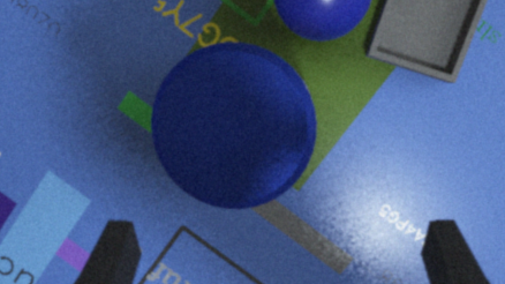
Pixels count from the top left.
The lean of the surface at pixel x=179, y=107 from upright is 90°.
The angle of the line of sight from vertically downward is 10°.
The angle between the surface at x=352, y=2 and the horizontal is 43°.
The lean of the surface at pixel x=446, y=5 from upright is 90°.
